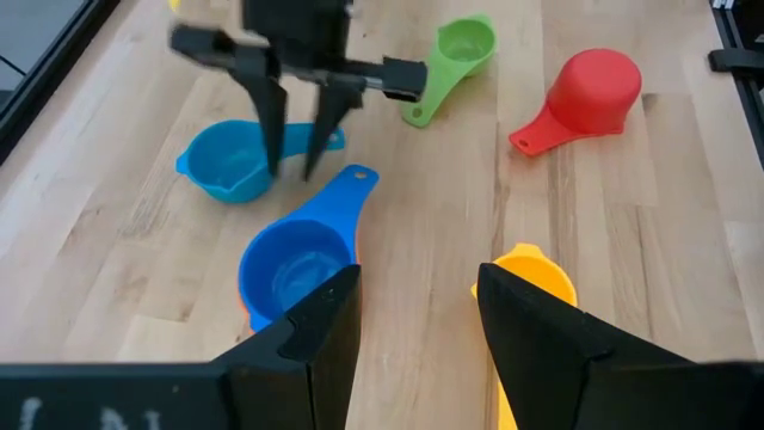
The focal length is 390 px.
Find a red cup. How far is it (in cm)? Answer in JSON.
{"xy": [592, 94], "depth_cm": 34.0}
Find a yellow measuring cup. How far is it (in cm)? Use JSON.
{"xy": [527, 262], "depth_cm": 28.3}
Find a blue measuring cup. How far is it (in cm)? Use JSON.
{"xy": [301, 250], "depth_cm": 30.1}
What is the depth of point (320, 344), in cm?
6.3
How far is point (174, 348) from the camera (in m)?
0.30
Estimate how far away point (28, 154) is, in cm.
39.5
